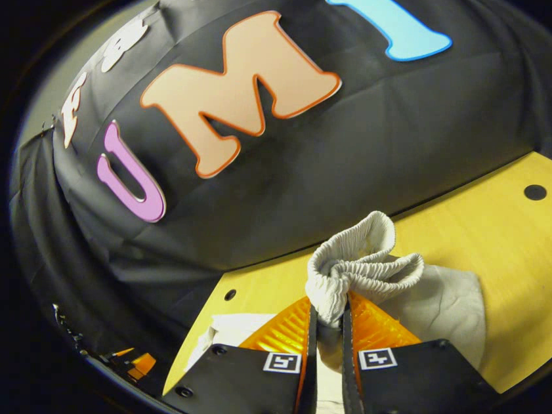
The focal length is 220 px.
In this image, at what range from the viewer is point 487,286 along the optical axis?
4.30 inches

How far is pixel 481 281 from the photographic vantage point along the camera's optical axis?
119 millimetres

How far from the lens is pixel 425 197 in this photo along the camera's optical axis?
0.968 ft

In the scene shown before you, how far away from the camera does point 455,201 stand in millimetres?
243

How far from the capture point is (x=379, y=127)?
25.6 centimetres

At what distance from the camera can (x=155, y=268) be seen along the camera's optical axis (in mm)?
931

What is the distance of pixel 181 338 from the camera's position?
913 mm

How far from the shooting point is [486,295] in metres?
0.103

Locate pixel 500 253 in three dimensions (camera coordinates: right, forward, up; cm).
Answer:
(23.3, 12.1, -6.1)
